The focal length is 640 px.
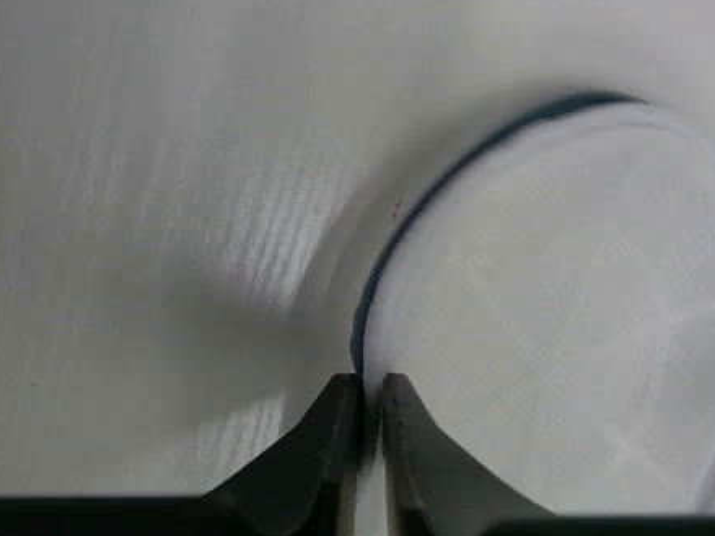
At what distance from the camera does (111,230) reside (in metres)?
0.125

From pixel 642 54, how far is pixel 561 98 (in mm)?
32

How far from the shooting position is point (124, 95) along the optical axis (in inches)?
4.76

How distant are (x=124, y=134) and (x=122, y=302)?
3.3cm

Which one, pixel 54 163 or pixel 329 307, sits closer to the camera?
pixel 54 163

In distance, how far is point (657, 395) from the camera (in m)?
0.204

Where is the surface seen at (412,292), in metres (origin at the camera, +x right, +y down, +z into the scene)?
(0.014, 0.006, 0.156)

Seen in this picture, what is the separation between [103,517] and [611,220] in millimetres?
172

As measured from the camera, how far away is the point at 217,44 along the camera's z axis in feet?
0.416

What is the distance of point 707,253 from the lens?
19.9 centimetres

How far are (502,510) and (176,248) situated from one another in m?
0.087

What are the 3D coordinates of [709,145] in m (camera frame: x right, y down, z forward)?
(0.107, -0.037, 0.193)

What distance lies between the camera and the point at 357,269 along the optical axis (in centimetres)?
15.3

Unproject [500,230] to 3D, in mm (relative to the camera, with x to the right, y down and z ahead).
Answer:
(37, -9, 164)

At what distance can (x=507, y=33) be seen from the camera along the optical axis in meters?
0.158

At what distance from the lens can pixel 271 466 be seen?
89 mm

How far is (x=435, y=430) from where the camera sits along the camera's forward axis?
0.105 meters

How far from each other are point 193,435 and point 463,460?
75 mm

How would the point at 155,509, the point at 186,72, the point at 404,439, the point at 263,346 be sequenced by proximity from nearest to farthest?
1. the point at 155,509
2. the point at 404,439
3. the point at 186,72
4. the point at 263,346

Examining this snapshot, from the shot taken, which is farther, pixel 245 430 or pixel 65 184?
pixel 245 430

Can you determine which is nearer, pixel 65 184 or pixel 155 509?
pixel 155 509

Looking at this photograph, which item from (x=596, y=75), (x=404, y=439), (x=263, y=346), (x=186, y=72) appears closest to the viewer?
(x=404, y=439)

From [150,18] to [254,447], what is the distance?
3.75 inches
